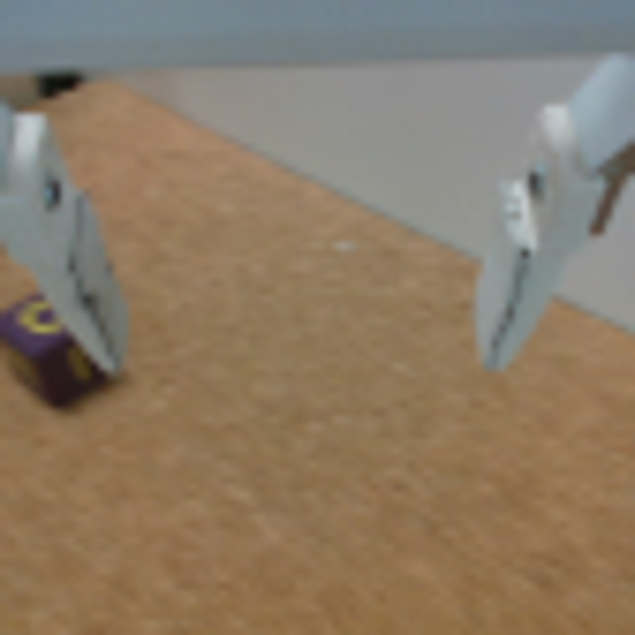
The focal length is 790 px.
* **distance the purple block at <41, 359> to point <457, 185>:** 0.212 m
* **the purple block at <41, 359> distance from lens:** 0.328 m
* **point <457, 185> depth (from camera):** 0.398 m
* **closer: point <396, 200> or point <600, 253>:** point <600, 253>
